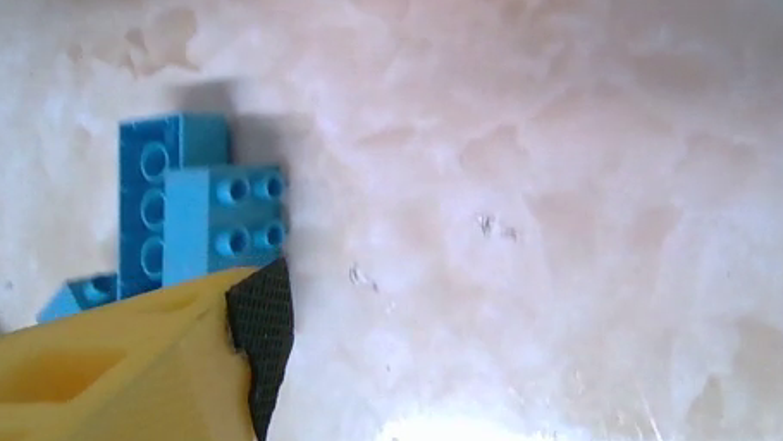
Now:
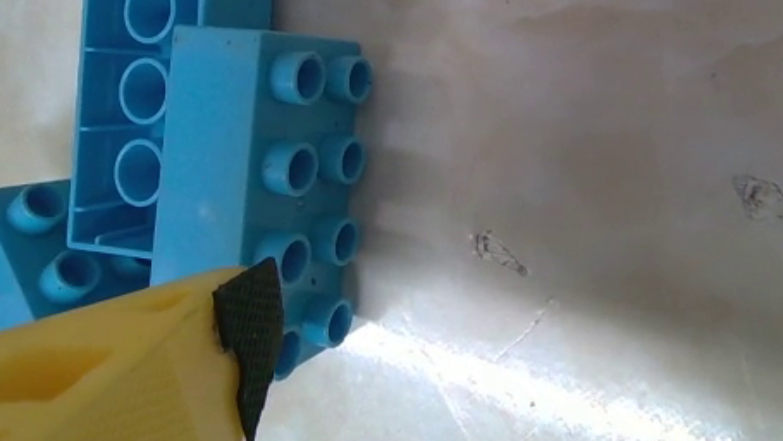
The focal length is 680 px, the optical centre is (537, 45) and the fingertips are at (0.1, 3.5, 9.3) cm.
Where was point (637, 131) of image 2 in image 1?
[426, 195]
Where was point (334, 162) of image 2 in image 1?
[261, 235]
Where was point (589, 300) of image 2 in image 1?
[412, 298]
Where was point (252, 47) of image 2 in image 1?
[205, 175]
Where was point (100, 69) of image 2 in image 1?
[129, 200]
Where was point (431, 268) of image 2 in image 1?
[327, 294]
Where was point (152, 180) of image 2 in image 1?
[160, 259]
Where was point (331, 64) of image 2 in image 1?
[253, 179]
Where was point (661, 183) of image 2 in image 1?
[441, 223]
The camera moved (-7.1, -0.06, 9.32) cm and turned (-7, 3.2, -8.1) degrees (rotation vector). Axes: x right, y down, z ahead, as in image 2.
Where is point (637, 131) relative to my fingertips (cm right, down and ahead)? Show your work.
In image 1: (426, 195)
Lens distortion: small
Without the rotation = (426, 195) rotated by (7, -3.2, 8.1) degrees = (375, 92)
Parallax in x = 375 − 637 = -262 px
Pixels from centre = 375 − 537 = -162 px
Depth = (focal length × move right − pixels from centre × move ahead) / parallax = (680 × (-7.1) − (-162) × 9.32) / (-262) = (-4828 − (-1509.84)) / (-262) = -3318.16 / (-262) = 12.7 cm
Right of the camera = (x − centre x) × depth / focal length = (637 − 537) × 12.7 / 680 = 1.9 cm
Down from the camera = (y − centre y) × depth / focal length = (131 − 45) × 12.7 / 680 = 1.6 cm
Offset = (right, down, depth) − fingertips = (1.9, 1.6, 12.7) − (0.1, 3.5, 9.3) = (1.8, -1.9, 3.4) cm
Between the fingers? no
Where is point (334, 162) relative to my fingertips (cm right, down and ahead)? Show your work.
In image 1: (261, 235)
Lens distortion: small
Without the rotation = (261, 235) rotated by (7, -3.2, 8.1) degrees = (204, 109)
Parallax in x = 204 − 334 = -130 px
Pixels from centre = 204 − 537 = -333 px
Depth = (focal length × move right − pixels from centre × move ahead) / parallax = (680 × (-7.1) − (-333) × 9.32) / (-130) = (-4828 − (-3103.56)) / (-130) = -1724.44 / (-130) = 13.3 cm
Right of the camera = (x − centre x) × depth / focal length = (334 − 537) × 13.3 / 680 = -4.0 cm
Down from the camera = (y − centre y) × depth / focal length = (162 − 45) × 13.3 / 680 = 2.3 cm
Offset = (right, down, depth) − fingertips = (-4.0, 2.3, 13.3) − (0.1, 3.5, 9.3) = (-4.1, -1.2, 4.0) cm
Between the fingers? no
